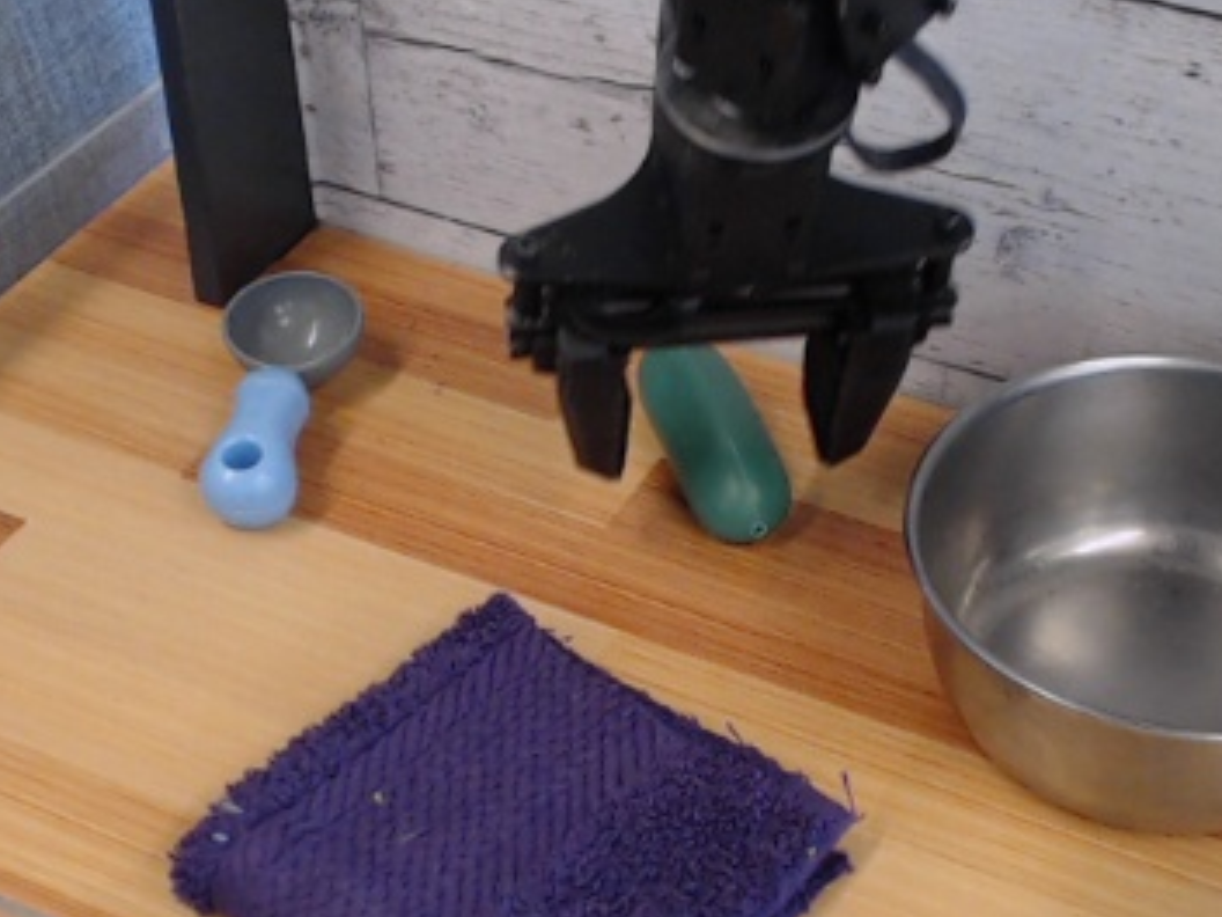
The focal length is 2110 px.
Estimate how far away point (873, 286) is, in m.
0.46
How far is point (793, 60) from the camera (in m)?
0.39
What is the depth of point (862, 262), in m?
0.45
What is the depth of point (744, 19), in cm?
38.9
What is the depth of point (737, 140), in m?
0.40
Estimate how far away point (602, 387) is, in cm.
46.5
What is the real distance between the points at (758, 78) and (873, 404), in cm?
10.5
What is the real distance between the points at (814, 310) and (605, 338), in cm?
4.9
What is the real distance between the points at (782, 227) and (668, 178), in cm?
3.1
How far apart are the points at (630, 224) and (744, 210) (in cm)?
3.3
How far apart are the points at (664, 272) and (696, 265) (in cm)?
0.8
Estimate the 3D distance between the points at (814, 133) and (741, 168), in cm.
1.9
